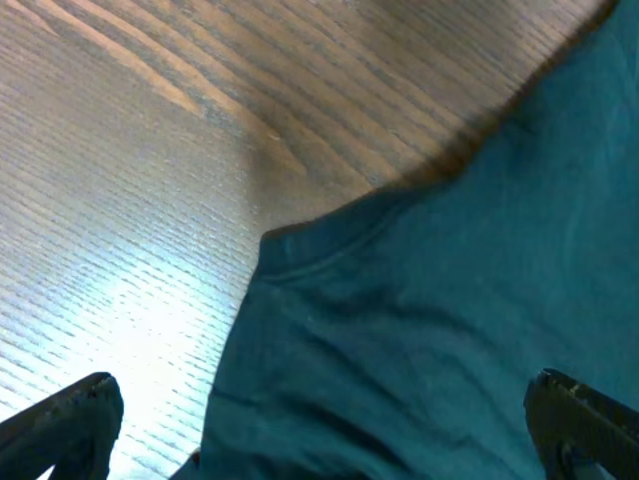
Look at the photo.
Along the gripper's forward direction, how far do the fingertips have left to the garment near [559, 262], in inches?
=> 5.9 inches.
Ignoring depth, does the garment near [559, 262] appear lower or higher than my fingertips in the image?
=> Higher.
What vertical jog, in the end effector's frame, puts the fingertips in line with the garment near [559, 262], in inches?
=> 1.9 inches down.
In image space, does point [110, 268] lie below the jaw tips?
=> No.
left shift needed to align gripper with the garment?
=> No.
